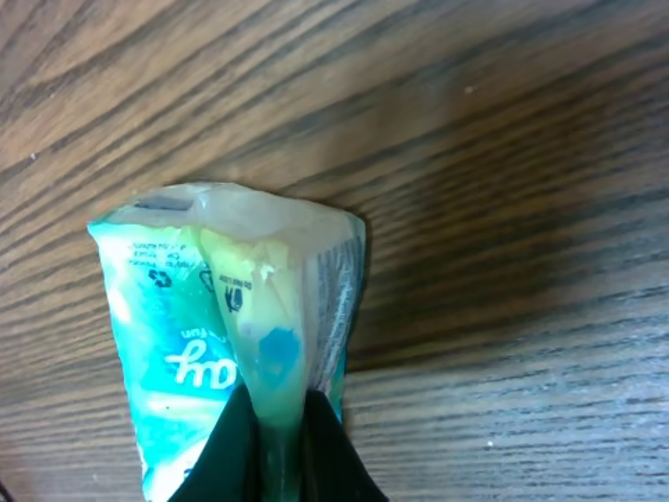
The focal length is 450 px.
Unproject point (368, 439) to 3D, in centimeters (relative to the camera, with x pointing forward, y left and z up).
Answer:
(11.1, -0.8, -4.6)

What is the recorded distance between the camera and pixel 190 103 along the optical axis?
3.68 inches

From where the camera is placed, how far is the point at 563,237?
8.1cm

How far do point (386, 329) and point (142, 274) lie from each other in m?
0.052

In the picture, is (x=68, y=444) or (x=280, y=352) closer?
(x=280, y=352)

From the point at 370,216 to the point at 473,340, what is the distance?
0.106ft

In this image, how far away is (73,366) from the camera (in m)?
0.140

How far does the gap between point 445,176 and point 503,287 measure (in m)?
0.024

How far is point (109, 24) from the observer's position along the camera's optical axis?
92mm

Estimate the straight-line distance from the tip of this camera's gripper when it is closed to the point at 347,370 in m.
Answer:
0.018

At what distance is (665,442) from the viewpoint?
8.9cm

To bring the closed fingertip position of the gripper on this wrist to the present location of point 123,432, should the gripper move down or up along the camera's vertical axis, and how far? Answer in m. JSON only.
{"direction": "down", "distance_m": 0.026}

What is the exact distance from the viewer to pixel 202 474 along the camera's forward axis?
59mm

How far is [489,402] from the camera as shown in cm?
9.7

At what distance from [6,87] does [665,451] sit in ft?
0.544

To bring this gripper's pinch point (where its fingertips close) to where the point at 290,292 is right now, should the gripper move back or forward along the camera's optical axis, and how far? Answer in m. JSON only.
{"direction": "back", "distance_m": 0.019}

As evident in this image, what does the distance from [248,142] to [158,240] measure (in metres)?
0.027

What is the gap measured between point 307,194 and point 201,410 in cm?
5.3

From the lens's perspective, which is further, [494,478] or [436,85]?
[494,478]

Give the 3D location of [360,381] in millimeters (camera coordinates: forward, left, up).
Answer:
(106, -6, -30)

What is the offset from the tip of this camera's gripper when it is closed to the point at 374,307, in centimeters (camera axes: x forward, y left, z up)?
(0.3, -1.7, 2.2)

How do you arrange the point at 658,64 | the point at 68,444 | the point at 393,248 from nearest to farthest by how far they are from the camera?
the point at 658,64 < the point at 393,248 < the point at 68,444

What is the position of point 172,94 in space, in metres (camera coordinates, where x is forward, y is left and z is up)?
(0.094, 0.035, 0.034)

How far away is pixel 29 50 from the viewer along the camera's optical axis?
0.101 metres

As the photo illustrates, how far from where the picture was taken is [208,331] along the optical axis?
0.090 meters

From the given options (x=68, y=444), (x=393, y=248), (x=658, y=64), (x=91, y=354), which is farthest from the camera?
(x=68, y=444)
